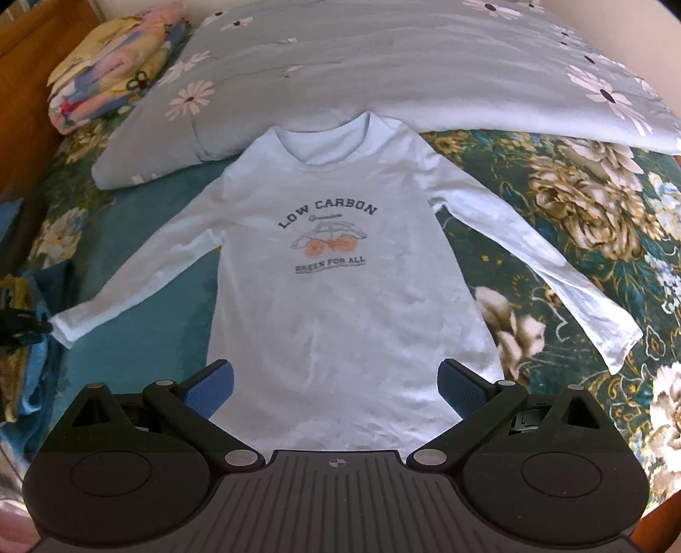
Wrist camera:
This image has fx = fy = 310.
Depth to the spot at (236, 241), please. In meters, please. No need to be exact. About 0.42 meters
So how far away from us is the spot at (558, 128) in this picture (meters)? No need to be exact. About 0.43 meters
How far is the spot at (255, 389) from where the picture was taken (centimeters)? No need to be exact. About 33 centimeters
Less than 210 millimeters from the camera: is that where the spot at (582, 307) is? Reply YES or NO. NO
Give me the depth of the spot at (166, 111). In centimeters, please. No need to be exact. About 55 centimeters
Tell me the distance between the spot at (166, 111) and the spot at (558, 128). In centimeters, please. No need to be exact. About 80 centimeters
